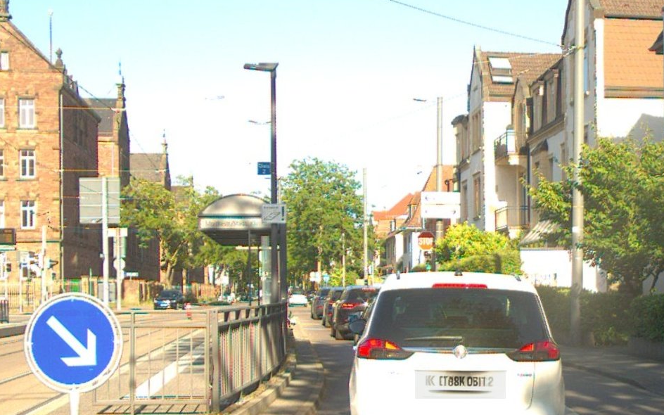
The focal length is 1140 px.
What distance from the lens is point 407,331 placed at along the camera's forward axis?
29.0 feet

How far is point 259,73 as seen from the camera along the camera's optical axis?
18.8 metres

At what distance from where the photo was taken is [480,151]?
202 feet

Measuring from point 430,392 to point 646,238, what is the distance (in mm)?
19899

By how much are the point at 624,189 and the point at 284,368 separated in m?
13.8

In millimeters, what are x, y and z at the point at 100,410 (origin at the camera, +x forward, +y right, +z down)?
(11545, -2295, 1932)

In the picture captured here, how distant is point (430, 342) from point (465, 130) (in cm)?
5959

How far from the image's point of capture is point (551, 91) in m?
53.2

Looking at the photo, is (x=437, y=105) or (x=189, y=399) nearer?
(x=189, y=399)

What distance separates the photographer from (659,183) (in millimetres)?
24113

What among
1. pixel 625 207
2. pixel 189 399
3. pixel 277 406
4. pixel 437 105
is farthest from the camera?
pixel 437 105

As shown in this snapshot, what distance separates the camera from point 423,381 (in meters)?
8.76

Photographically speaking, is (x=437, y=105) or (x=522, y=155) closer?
(x=437, y=105)

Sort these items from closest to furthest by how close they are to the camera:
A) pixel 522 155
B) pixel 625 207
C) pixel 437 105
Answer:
pixel 625 207 < pixel 437 105 < pixel 522 155

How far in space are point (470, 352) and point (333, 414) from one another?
5.32 m

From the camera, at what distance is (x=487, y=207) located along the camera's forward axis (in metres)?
60.1

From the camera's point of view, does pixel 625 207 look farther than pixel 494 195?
No

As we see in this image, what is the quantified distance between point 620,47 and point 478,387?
36.6 meters

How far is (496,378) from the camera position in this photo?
8848mm

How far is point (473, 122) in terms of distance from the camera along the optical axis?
64073mm

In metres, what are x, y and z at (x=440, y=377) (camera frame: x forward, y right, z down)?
(8.84, 0.85, 1.27)

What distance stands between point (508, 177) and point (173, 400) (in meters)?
49.2

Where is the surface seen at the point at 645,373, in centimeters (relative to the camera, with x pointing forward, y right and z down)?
(1906, 539, 272)
